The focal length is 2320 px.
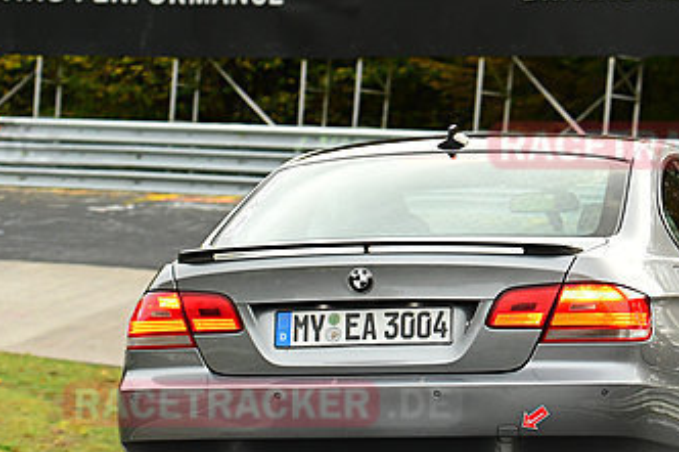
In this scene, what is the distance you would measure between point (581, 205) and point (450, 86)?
3186 centimetres

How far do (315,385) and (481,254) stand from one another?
25.7 inches

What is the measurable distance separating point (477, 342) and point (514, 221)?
26.5 inches

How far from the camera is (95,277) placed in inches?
906

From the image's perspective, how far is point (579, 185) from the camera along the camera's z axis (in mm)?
7900

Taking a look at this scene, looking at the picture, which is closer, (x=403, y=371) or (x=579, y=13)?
(x=403, y=371)

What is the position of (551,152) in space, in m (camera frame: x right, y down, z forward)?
(0.75, -0.26, 8.22)

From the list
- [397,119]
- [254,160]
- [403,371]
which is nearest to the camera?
[403,371]

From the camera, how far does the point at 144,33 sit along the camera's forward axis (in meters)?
33.5

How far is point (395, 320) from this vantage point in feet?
23.5

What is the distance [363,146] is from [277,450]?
1809 millimetres

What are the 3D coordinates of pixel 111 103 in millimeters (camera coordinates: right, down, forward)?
(-4042, -2175, 41088)

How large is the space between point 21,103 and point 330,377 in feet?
118

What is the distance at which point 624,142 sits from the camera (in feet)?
27.3

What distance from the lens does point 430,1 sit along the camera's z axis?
31.5 m

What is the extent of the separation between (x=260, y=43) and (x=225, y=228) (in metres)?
24.9

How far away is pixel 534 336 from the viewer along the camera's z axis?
7086mm

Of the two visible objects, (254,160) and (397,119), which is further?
(397,119)

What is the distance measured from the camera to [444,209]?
7749mm

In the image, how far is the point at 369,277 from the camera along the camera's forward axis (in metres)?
7.19

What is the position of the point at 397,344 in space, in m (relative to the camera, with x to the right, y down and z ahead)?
(0.18, 0.36, 7.15)

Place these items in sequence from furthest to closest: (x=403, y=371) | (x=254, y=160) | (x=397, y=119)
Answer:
1. (x=397, y=119)
2. (x=254, y=160)
3. (x=403, y=371)

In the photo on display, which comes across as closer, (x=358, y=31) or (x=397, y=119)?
(x=358, y=31)
